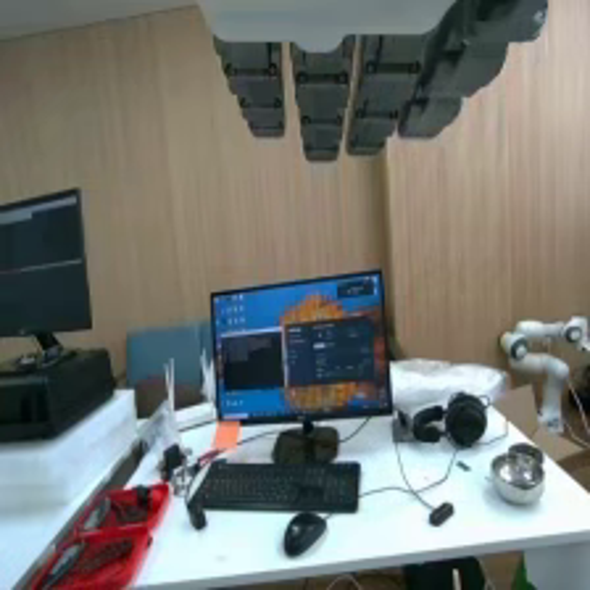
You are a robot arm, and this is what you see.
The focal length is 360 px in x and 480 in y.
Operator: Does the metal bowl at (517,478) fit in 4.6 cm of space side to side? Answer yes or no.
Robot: no
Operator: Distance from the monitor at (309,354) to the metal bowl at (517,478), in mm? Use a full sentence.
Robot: The Euclidean distance from the metal bowl at (517,478) to the monitor at (309,354) measures 579 mm.
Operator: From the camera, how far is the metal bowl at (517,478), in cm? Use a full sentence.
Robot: The estimated depth of the metal bowl at (517,478) from the camera is 81.5 cm.
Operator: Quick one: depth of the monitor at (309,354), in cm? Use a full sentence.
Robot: Along the camera's viewing axis, the monitor at (309,354) is 111.0 cm out.
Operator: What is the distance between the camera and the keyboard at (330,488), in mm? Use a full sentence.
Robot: Along the camera's viewing axis, the keyboard at (330,488) is 927 mm out.
